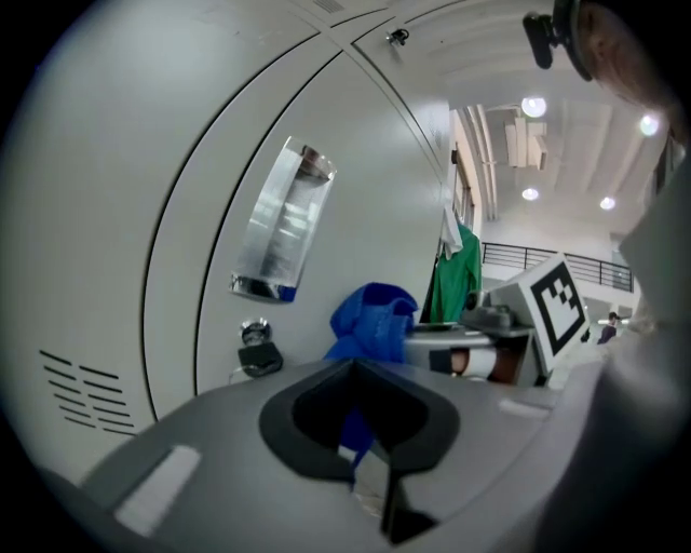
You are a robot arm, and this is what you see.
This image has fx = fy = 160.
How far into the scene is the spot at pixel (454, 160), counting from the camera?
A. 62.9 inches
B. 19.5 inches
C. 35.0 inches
A.

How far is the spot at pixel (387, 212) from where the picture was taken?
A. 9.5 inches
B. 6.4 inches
B.

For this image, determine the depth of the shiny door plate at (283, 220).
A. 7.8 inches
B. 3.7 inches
B.

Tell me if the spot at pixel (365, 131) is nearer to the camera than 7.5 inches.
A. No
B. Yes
B.

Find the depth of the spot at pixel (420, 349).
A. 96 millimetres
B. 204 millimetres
A.

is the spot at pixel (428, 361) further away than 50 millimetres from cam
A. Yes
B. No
A.

